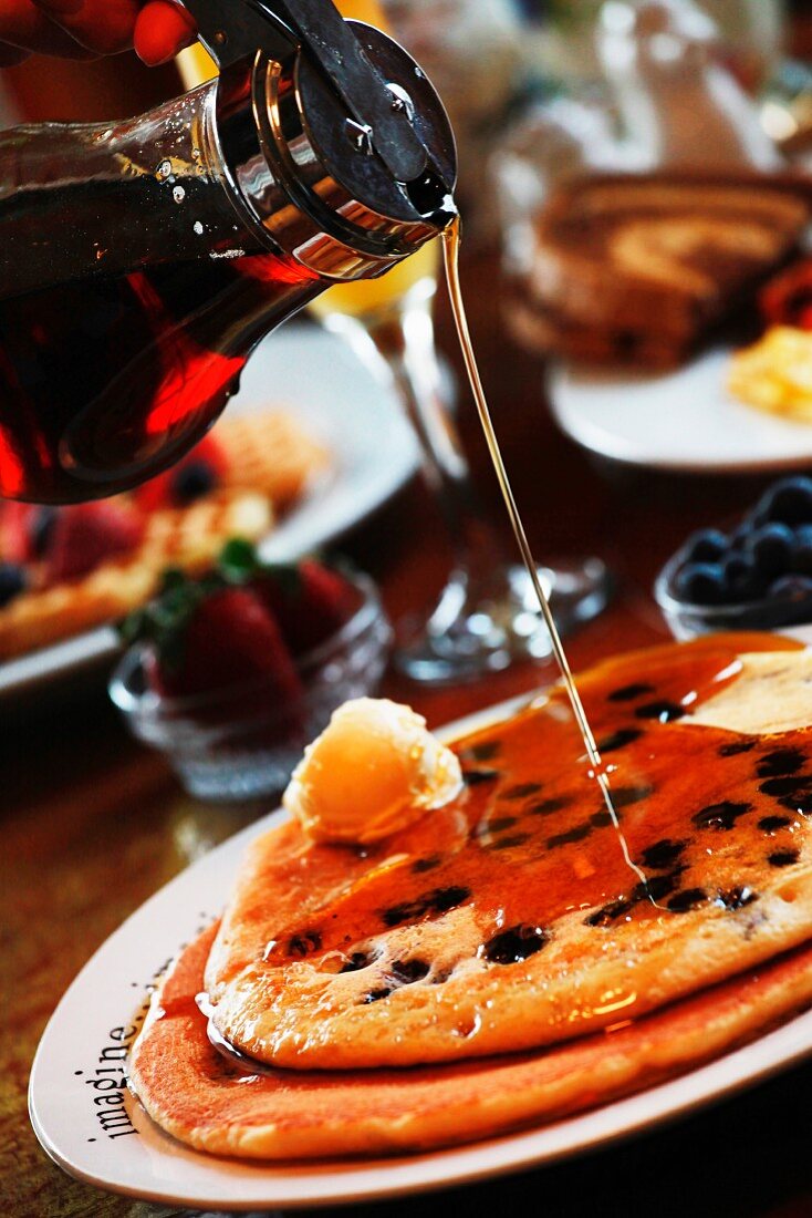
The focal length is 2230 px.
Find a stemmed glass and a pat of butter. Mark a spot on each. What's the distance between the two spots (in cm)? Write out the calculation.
Stemmed glass: at (479, 568), depth ≈ 77.3 cm
Pat of butter: at (371, 774), depth ≈ 55.3 cm
Difference across the image ≈ 6.5 cm
Depth difference = 77.3 - 55.3 = 22.0 cm
Total distance = √(difference across the image² + depth difference²) = √(6.5² + 22.0²) = 22.9 cm
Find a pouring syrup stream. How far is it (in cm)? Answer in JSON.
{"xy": [520, 533], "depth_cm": 52.4}
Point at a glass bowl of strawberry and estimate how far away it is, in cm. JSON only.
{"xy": [249, 668], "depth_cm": 68.3}
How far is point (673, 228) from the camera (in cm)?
86.8
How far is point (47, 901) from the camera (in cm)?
66.9
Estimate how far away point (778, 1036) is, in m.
0.450
